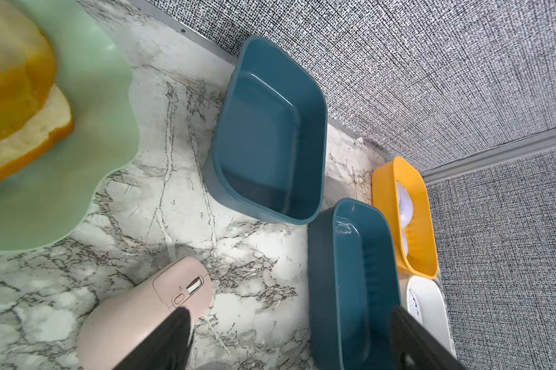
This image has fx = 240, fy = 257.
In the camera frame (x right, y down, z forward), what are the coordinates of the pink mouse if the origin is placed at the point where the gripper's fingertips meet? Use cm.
[-12.5, 4.8, 9.4]
